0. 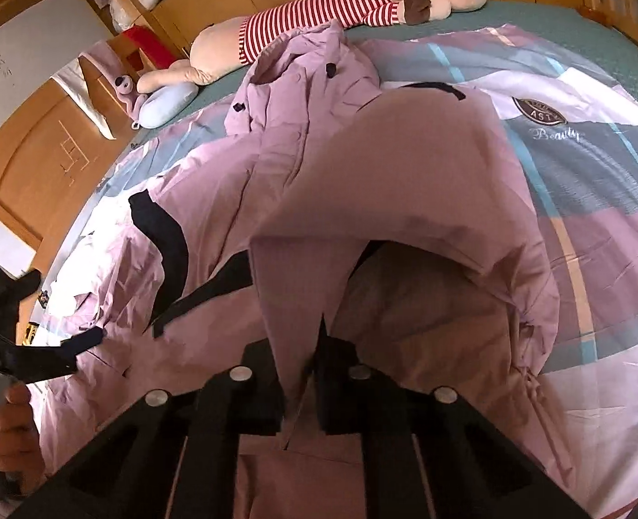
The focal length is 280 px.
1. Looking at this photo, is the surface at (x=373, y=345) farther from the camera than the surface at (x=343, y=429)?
yes
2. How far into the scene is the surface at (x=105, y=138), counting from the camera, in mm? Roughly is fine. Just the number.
704
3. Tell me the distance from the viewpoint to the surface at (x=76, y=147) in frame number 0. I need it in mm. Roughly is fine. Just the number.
602
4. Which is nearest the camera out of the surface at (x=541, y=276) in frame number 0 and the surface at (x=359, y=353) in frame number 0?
surface at (x=541, y=276) in frame number 0
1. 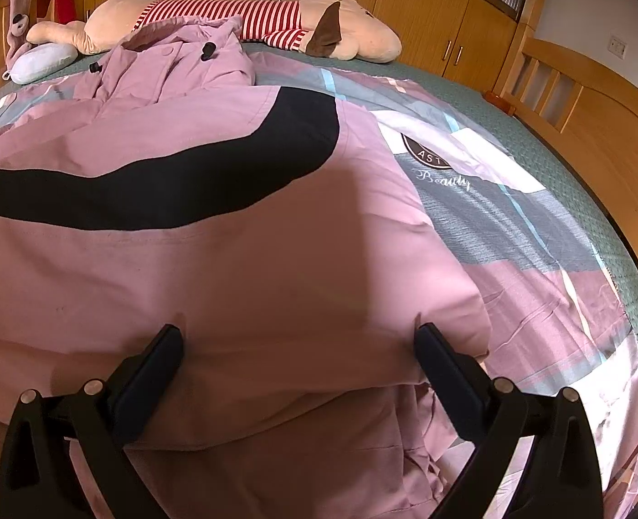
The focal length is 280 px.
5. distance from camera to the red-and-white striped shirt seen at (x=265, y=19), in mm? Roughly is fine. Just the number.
569
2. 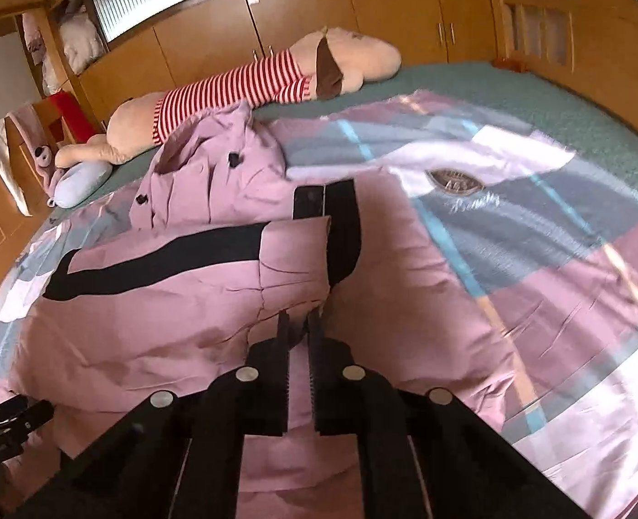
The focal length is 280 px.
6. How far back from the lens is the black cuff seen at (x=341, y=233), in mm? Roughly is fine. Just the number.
210
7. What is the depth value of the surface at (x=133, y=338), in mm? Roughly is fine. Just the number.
166
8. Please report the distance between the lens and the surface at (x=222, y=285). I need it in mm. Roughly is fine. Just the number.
174
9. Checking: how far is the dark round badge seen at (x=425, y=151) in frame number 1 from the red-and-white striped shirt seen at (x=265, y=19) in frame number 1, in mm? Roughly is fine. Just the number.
665
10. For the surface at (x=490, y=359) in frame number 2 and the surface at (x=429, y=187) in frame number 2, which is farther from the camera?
surface at (x=429, y=187) in frame number 2
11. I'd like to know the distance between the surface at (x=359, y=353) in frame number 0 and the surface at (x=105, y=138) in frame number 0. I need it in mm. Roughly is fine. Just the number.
1049
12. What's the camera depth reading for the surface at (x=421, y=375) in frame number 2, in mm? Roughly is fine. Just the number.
139
